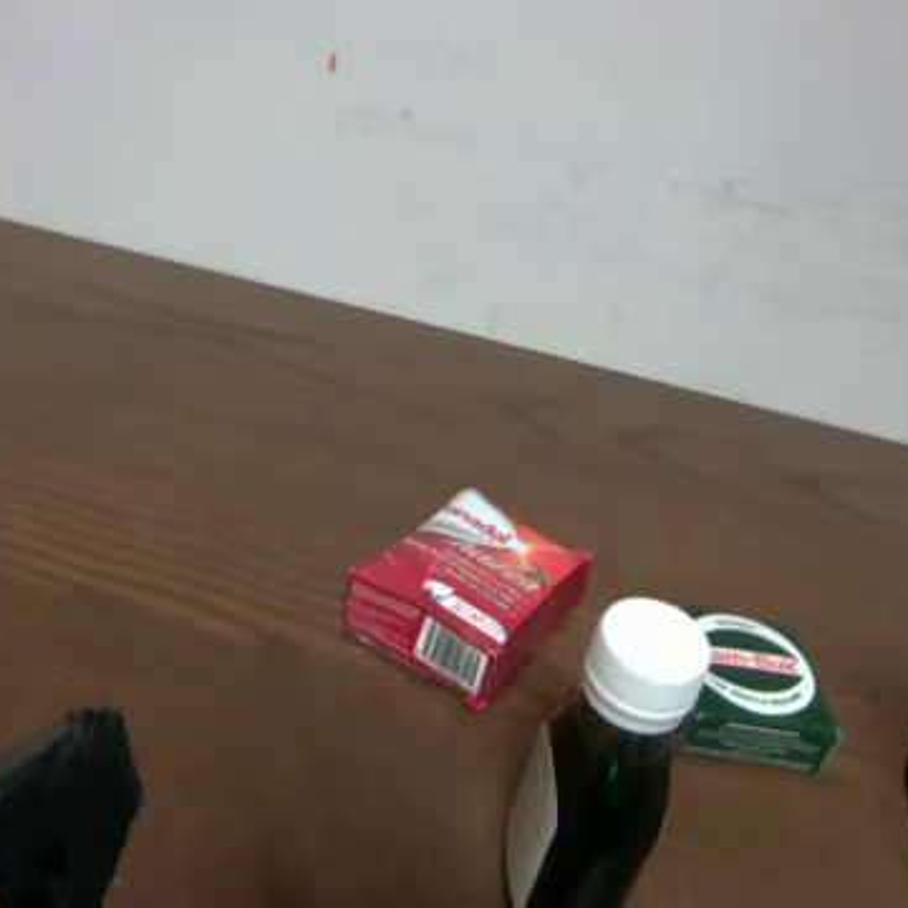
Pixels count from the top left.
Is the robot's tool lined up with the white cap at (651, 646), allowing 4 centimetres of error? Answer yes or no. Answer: no
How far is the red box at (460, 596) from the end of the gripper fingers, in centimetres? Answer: about 22.4 centimetres
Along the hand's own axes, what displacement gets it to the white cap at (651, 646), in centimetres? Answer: right 3.7 centimetres, then down 6.0 centimetres, then forward 9.2 centimetres
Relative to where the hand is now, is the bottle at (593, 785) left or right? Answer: right
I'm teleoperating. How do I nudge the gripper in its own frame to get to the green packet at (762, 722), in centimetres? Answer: right 10.0 centimetres, then down 15.9 centimetres, then forward 16.7 centimetres
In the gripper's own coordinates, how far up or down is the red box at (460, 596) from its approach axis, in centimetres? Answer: down 11.7 centimetres
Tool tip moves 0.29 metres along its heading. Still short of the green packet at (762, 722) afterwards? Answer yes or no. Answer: no
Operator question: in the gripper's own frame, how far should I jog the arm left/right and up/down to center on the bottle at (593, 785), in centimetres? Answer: right 2.4 centimetres, then down 10.0 centimetres
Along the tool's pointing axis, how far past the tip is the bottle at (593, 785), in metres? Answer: about 0.084 metres
